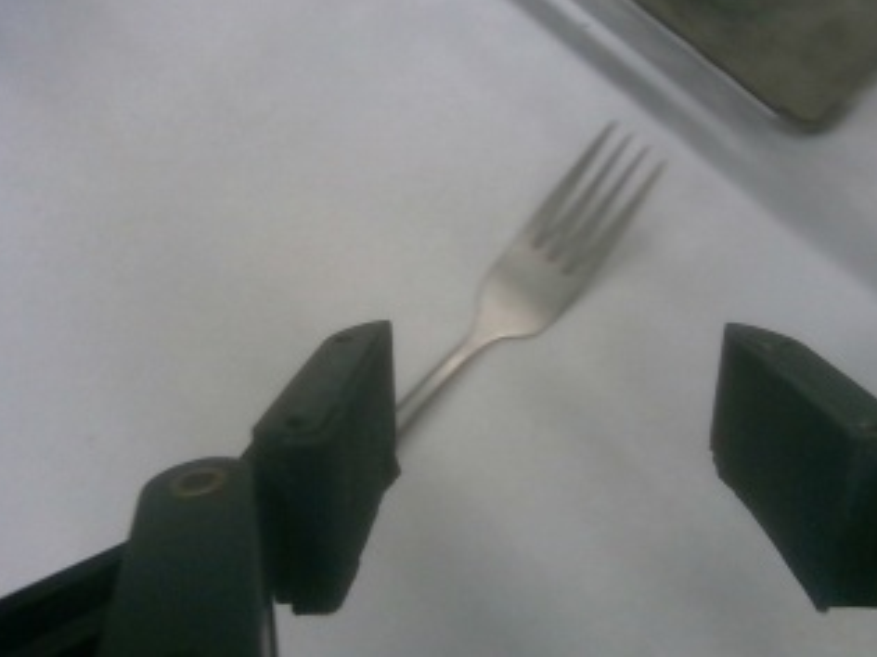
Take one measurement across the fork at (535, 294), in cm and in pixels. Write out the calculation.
Actual size ~ 2.4 cm
Edge pixels: (494, 262), (560, 313)
Size in pixels = sqrt((560 - 494)**2 + (313 - 262)**2) = 83 px
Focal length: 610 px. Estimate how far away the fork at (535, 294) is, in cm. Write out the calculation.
Distance from the camera = focal length * actual size / size in pixels = 610 * 2.4 / 83 = 17.6 cm
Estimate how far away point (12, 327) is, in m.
0.19
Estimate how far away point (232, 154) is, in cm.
18.8
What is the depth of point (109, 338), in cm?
18.3
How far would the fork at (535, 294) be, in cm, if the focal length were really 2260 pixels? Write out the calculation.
Distance from the camera = focal length * actual size / size in pixels = 2260 * 2.4 / 83 = 65.3 cm
